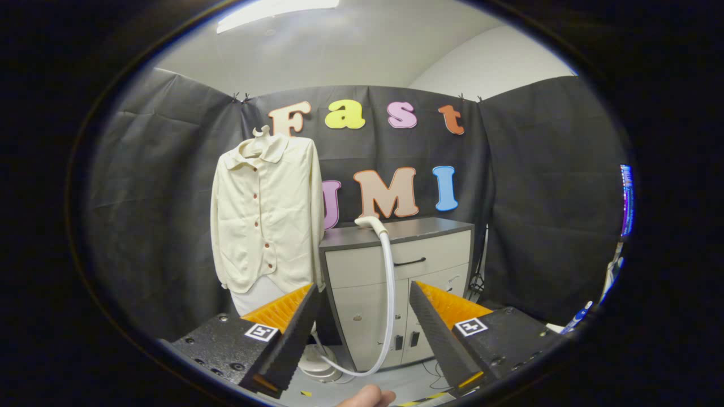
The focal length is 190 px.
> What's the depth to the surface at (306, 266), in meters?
Roughly 0.515 meters.
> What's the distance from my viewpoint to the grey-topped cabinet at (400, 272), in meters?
Roughly 0.555 meters.
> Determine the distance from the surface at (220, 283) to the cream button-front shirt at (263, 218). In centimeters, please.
Roughly 51.1 centimeters.
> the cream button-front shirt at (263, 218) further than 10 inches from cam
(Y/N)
Y.
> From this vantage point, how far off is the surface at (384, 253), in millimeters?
Roughly 493 millimeters.
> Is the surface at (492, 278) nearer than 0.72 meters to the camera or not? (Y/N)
N.
